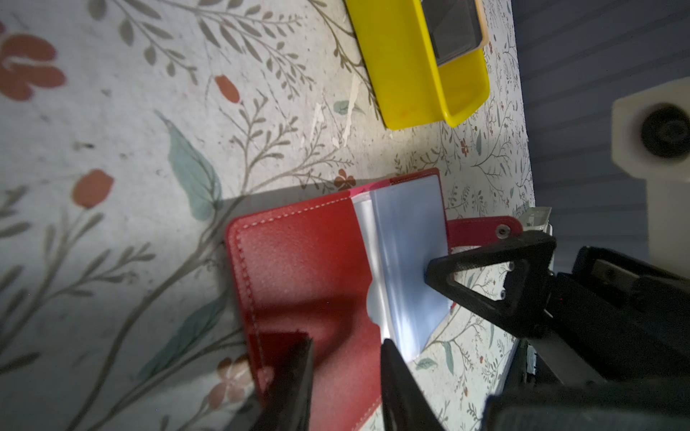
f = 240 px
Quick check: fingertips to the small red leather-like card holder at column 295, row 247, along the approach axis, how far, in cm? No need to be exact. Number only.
2
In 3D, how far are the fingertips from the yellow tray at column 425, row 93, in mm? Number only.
119
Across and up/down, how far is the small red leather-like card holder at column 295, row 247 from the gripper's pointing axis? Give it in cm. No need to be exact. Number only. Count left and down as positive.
(+2, -3)
